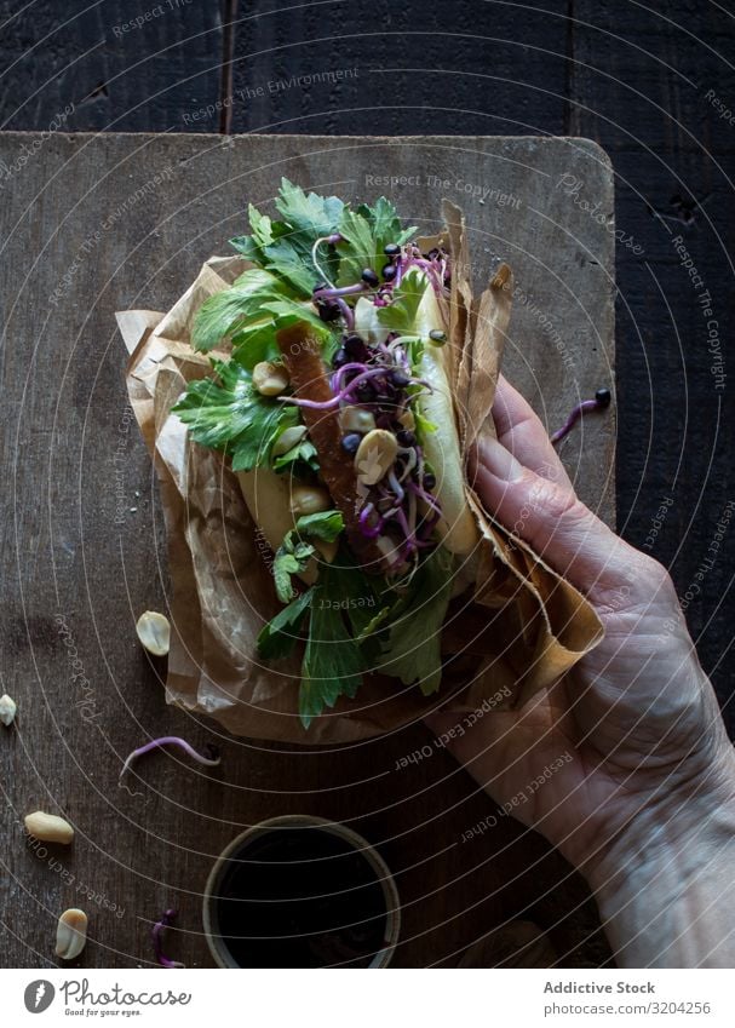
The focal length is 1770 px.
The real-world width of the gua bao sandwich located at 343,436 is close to seventy-nine millimetres.
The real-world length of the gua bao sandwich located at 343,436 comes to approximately one hundred fifty millimetres.
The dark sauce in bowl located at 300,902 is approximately fifty-six millimetres in width.
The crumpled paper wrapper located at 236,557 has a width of one hundred seventy-one millimetres.
